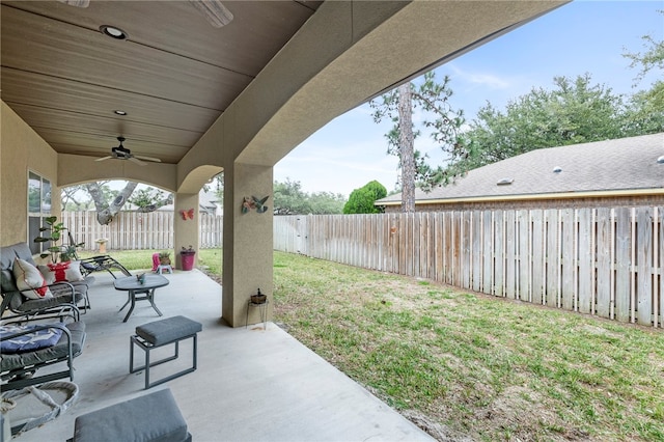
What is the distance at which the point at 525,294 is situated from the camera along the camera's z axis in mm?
5242

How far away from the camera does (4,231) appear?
14.0ft

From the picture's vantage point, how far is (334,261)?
989cm

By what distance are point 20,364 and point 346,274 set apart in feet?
20.5

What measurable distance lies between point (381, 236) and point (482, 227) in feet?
9.59

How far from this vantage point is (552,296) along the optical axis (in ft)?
16.1

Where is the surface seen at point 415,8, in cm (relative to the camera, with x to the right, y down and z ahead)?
(46, -118, 163)

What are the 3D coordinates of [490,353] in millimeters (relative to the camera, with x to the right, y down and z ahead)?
(1772, 1481, 3289)

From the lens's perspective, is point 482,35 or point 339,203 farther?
point 339,203

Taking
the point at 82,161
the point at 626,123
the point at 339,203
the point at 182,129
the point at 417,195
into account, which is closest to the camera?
the point at 182,129

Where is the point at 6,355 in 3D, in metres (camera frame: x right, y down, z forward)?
(-2.37, 0.98, 2.14)

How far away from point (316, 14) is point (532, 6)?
1465 mm

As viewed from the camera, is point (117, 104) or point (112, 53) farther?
point (117, 104)

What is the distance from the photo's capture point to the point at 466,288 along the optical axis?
243 inches

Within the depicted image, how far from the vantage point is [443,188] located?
10273mm

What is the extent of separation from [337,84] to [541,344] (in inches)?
147

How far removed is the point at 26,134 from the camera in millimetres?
5059

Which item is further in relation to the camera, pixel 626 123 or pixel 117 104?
pixel 626 123

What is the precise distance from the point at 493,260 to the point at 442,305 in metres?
1.55

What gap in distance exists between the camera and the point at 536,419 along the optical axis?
88.0 inches

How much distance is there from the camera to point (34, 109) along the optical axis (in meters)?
4.36

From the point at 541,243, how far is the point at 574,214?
0.67 m

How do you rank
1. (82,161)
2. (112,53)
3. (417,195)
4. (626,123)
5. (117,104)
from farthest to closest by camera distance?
(626,123) > (417,195) > (82,161) > (117,104) > (112,53)
